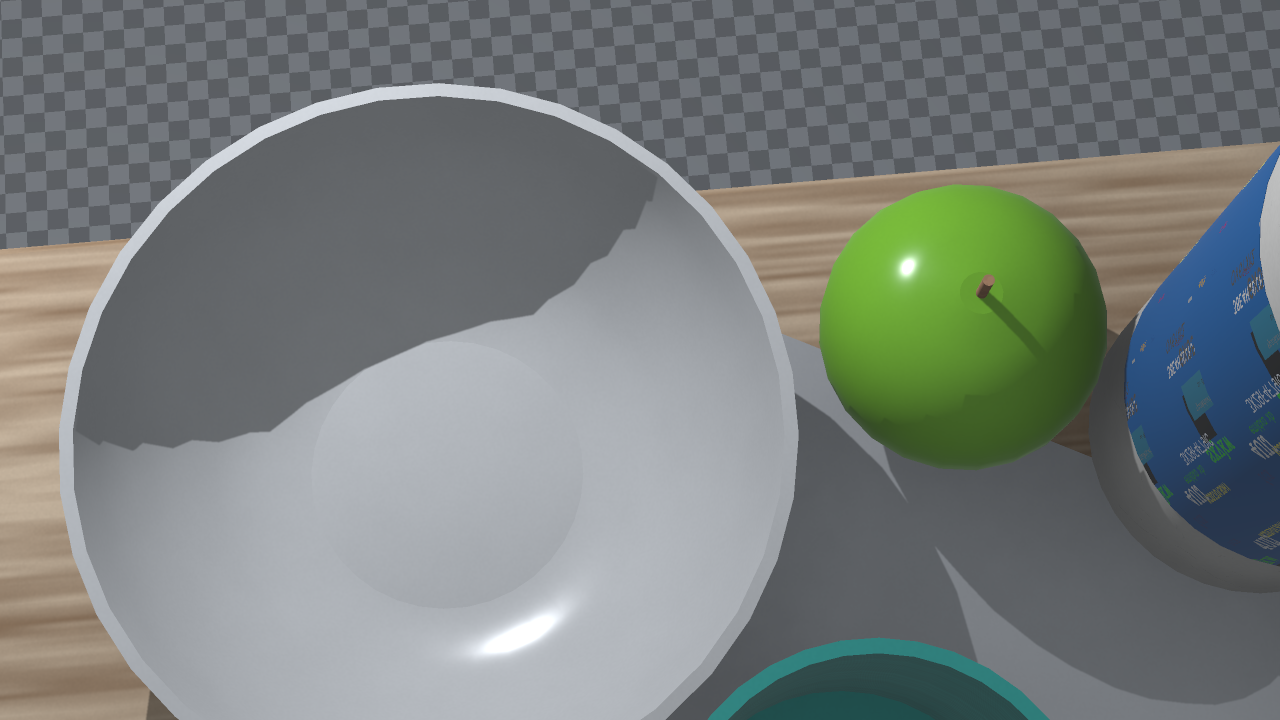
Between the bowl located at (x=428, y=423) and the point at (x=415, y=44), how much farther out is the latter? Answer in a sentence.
It's 0.995 meters deeper.
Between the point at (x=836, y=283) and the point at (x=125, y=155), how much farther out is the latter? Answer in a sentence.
It's 1.007 meters deeper.
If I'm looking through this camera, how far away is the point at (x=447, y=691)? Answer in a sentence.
I'd estimate 0.501 meters.
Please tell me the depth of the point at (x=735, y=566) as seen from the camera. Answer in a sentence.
Its depth is about 0.482 meters.
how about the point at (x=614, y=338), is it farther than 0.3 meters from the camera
yes
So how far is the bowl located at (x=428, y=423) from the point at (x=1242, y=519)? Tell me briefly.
roughly 0.186 meters
